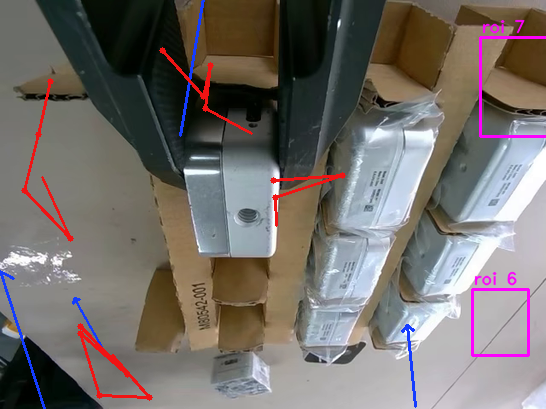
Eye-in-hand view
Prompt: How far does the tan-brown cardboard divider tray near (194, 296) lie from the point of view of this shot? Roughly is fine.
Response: 16 cm

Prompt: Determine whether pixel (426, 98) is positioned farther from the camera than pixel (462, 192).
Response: no

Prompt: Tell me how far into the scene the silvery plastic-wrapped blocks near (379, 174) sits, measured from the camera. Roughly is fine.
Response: 11 cm

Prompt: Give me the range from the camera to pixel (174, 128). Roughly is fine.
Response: 7 cm

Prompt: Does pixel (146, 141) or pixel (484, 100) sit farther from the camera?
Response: pixel (484, 100)

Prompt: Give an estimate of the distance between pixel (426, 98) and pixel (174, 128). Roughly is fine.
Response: 7 cm

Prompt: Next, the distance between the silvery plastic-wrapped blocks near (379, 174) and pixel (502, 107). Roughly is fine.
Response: 4 cm

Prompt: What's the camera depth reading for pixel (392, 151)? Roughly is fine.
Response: 10 cm

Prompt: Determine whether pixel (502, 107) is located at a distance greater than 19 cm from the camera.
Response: no

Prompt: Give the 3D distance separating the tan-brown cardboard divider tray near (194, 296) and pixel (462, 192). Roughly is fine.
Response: 12 cm

